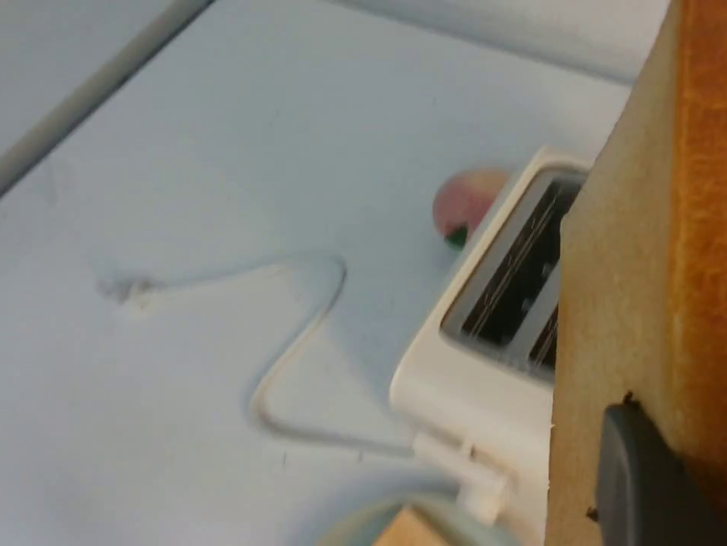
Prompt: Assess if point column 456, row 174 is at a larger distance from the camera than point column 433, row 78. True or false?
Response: false

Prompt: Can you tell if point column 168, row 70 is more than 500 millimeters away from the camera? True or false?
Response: true

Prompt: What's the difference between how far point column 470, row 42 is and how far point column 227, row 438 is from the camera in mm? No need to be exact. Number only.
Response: 182

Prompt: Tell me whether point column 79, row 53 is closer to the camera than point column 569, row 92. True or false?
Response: false

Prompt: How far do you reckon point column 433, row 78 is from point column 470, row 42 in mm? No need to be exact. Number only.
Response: 62

